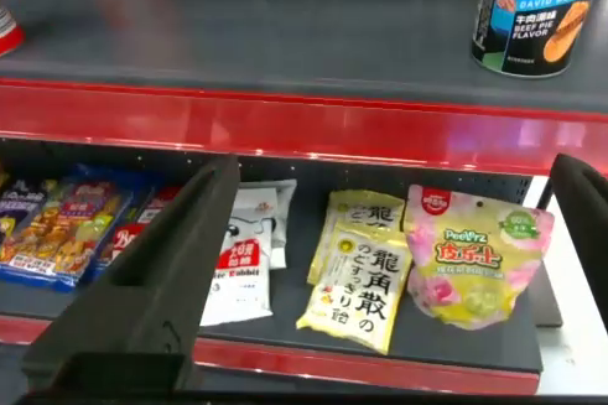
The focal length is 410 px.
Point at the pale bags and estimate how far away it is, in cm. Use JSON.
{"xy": [363, 269], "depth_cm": 61.8}
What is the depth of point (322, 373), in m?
0.576
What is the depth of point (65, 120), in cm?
27.1
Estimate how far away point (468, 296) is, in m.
0.539
